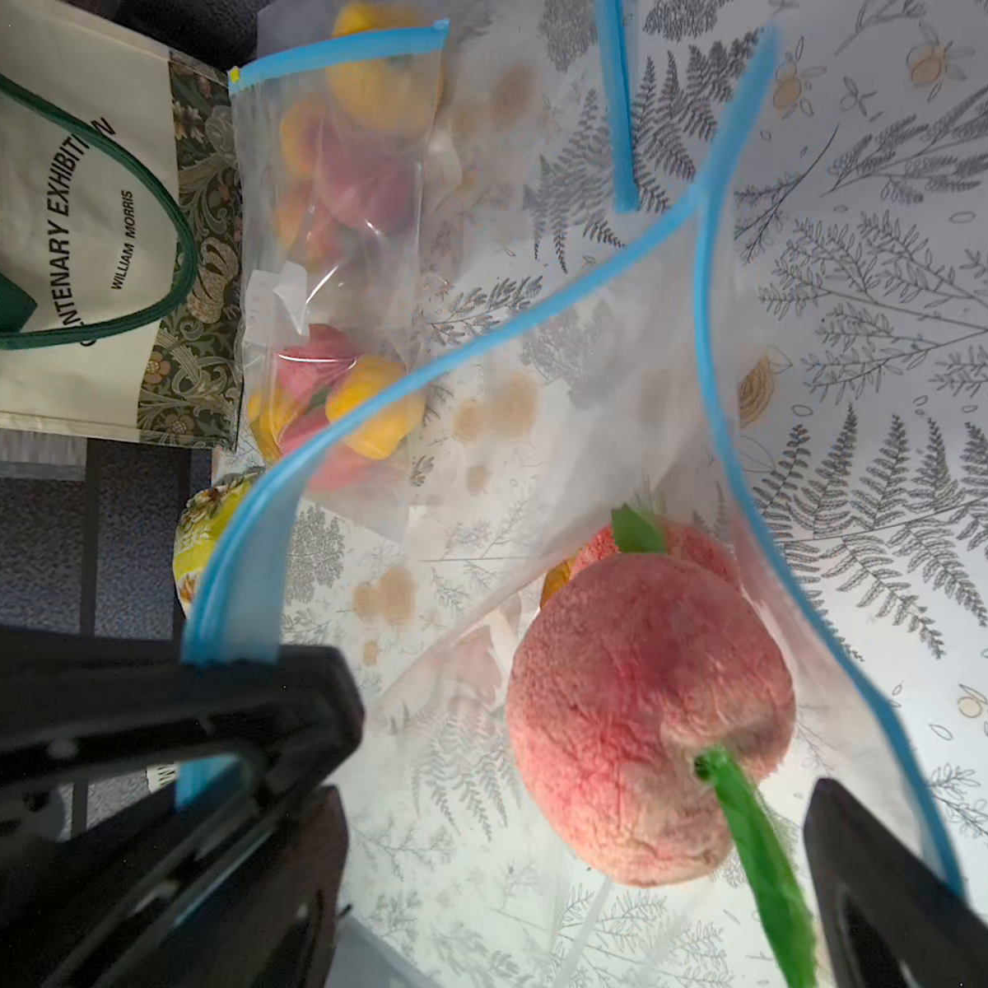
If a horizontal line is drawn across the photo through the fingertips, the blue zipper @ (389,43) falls above it.
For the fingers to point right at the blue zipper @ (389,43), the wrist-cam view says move up.
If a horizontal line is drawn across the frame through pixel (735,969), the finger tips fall above it.
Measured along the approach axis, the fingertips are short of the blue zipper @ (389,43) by 0.33 m.
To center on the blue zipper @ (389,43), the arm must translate left.
